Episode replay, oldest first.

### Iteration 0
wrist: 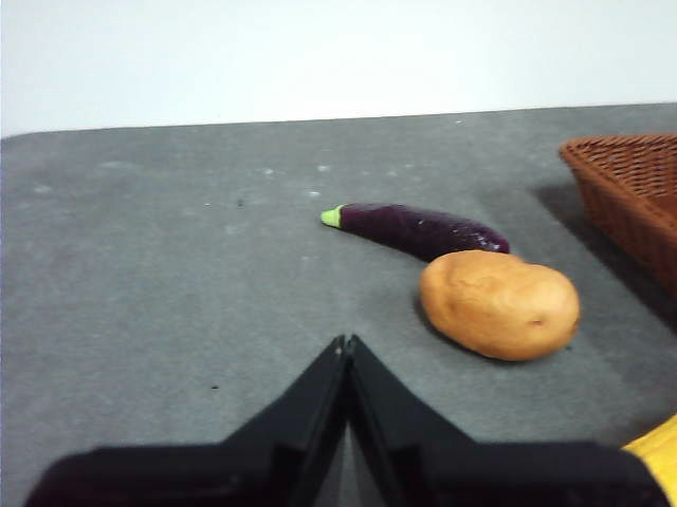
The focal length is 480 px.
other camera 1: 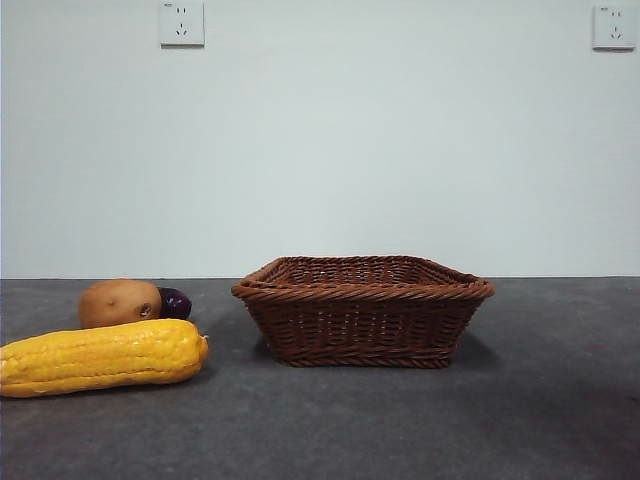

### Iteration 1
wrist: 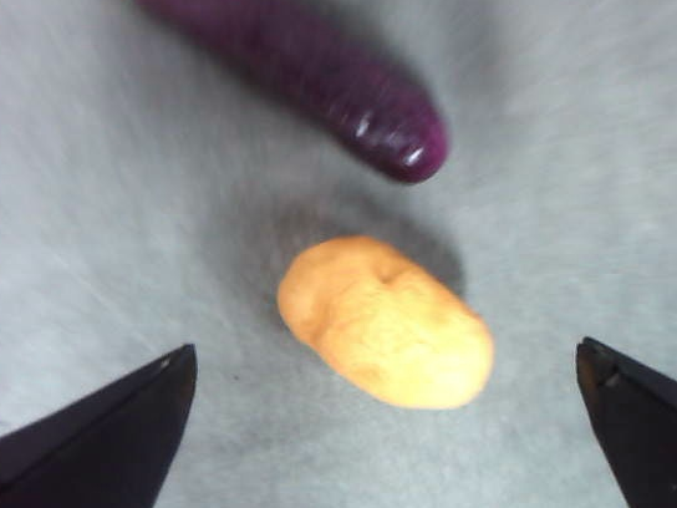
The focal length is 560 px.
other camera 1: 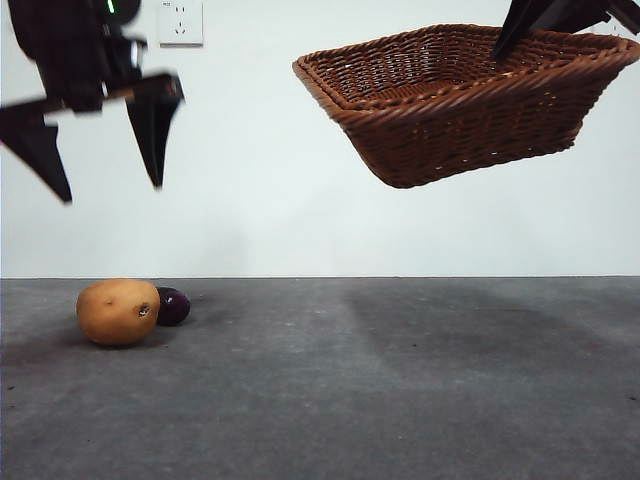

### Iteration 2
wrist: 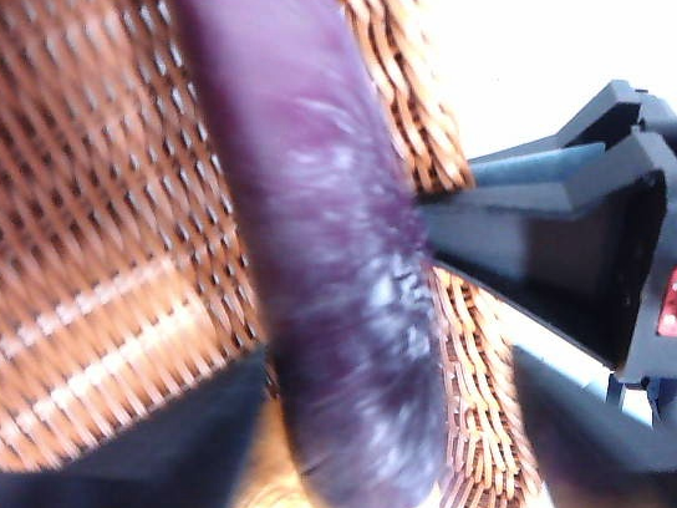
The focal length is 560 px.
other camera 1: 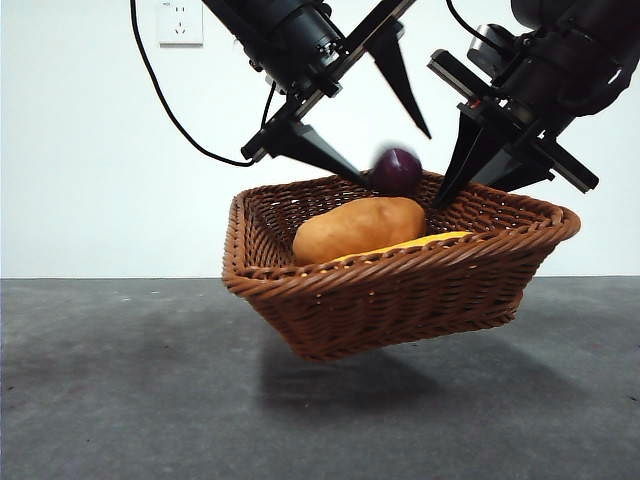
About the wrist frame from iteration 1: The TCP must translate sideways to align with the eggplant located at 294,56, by 38 millimetres left.
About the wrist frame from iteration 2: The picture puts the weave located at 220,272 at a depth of 195 millimetres.
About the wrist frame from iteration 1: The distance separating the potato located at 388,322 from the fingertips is 81 millimetres.
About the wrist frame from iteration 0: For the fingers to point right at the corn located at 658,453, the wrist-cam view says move down.
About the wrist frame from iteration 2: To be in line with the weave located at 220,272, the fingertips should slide 58 millimetres left.
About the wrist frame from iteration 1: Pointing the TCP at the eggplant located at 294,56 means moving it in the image up.
